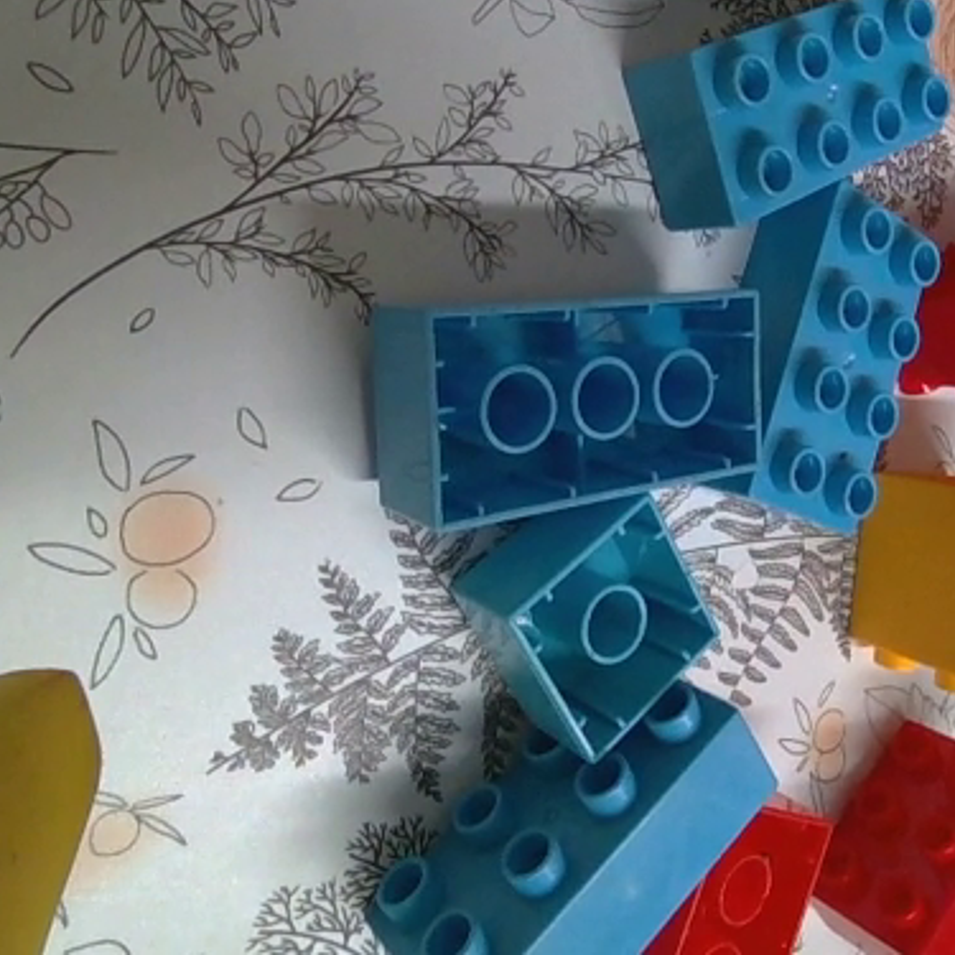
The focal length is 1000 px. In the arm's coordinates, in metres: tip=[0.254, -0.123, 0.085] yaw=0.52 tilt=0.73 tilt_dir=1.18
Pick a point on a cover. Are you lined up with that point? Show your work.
Cover: at (75, 194)
Where the gripper would land if it went straight down: (310, 561)
Offset right in the picture ≈ -0.032 m
Offset up in the picture ≈ 0.054 m
Picture right, in the arm's axes = (cos(yaw), sin(yaw)) = (cos(0.52), sin(0.52)) = (0.868, 0.497)
Picture up, in the arm's axes = (-sin(yaw), cos(yaw)) = (-0.497, 0.868)
Move = offset right × picture right + offset up × picture up = -0.032 × (0.868, 0.497) + 0.054 × (-0.497, 0.868) = (-0.055, 0.031) m
New position = tip + move = (0.254, -0.123) + (-0.055, 0.031) = (0.199, -0.092) m
Length of the move = √((-0.055)² + 0.031²) = 0.063 m
Lined up (within 0.02 m)? 0.063 ≥ 0.02, so no
